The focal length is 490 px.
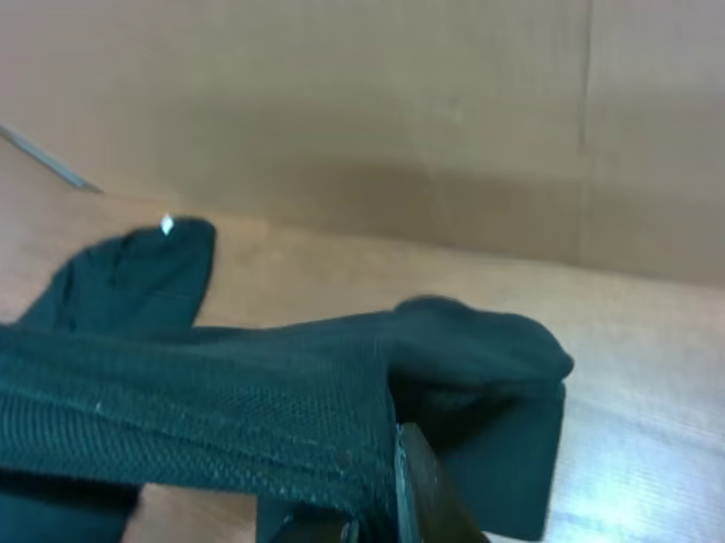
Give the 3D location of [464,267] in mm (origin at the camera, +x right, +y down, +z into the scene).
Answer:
(126, -5, 599)

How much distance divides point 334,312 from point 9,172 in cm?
67.7

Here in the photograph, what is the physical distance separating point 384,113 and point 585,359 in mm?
320

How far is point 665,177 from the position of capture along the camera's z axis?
0.39 m

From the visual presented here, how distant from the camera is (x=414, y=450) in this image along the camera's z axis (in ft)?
0.26

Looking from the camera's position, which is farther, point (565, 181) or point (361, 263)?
point (361, 263)

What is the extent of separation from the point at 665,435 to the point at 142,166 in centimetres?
71.7

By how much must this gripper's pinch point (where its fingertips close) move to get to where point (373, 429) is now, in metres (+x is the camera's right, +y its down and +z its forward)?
(-0.001, -0.001, 0.008)

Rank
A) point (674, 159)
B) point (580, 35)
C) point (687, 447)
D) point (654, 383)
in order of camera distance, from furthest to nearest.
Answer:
point (654, 383), point (687, 447), point (674, 159), point (580, 35)

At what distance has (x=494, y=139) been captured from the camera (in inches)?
16.49

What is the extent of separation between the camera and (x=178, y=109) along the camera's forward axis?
537 mm

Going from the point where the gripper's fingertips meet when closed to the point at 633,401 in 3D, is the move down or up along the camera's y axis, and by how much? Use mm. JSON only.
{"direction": "down", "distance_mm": 92}

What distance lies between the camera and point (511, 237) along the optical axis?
547 mm

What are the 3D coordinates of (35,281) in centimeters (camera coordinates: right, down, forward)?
(-55.5, 1.7, 84.7)

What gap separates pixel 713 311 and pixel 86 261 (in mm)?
873

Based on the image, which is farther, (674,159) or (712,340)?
(712,340)

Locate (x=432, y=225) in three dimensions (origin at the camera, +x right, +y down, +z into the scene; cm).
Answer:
(8.5, -5.5, 58.4)

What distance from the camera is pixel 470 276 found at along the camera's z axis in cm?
59.1

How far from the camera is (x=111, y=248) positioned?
2.630 ft

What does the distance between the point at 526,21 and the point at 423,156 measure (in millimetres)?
174

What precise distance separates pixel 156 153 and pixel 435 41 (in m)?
0.44

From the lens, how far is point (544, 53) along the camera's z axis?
0.33m

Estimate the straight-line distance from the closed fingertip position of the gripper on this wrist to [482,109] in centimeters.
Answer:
35.5

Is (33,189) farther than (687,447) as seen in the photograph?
Yes

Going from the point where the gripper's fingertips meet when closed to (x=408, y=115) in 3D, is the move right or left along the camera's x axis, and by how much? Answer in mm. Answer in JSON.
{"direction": "right", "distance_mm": 38}

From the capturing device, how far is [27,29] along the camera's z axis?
0.50 m

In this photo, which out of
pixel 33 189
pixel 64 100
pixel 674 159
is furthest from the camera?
pixel 33 189
